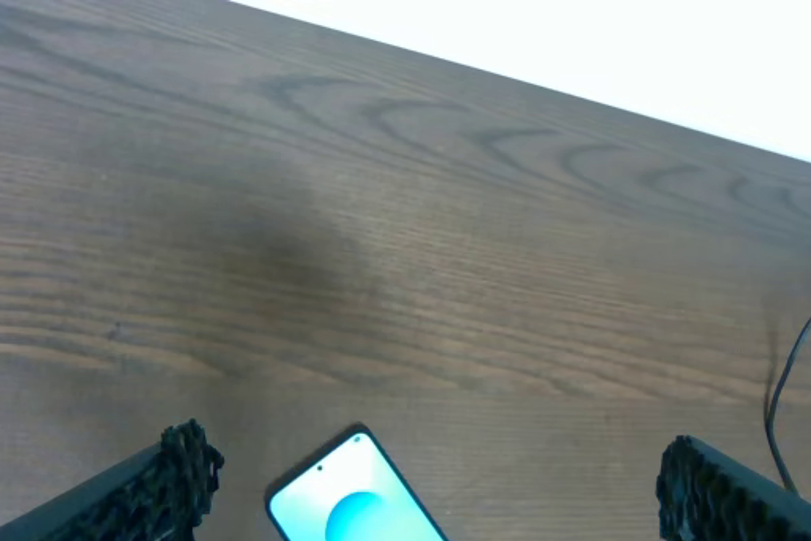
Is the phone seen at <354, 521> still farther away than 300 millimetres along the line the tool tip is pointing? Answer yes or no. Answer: no
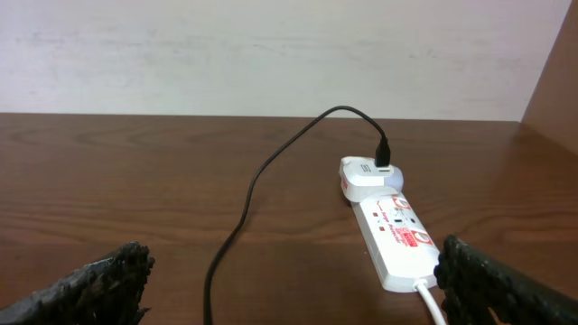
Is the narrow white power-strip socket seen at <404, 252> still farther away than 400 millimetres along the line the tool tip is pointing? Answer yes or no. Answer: no
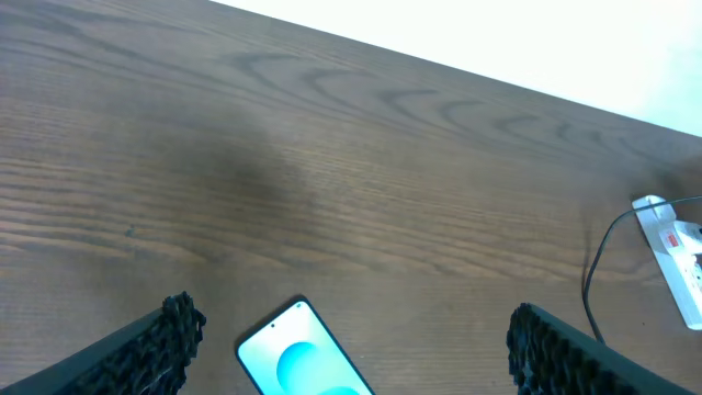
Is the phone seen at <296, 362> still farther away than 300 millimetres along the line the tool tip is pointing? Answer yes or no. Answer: no
